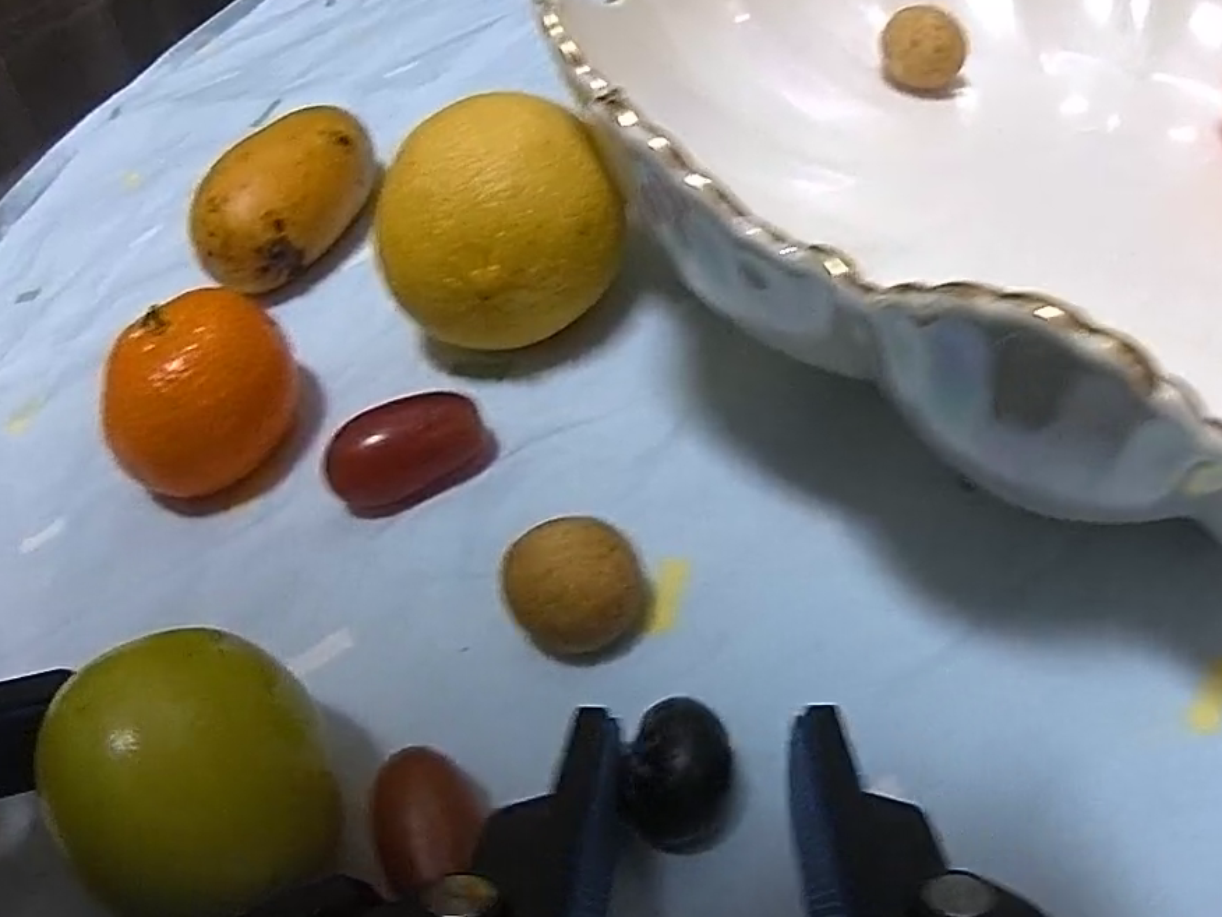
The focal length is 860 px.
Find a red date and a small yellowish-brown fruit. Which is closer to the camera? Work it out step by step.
Red date: pixel (392, 457), depth ≈ 15.4 cm
Small yellowish-brown fruit: pixel (926, 46), depth ≈ 21.1 cm
Compare the depths: 15.4 < 21.1
Closer to the camera: red date
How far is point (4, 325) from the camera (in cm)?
21.3
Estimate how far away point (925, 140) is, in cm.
21.3
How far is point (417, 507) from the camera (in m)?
0.161
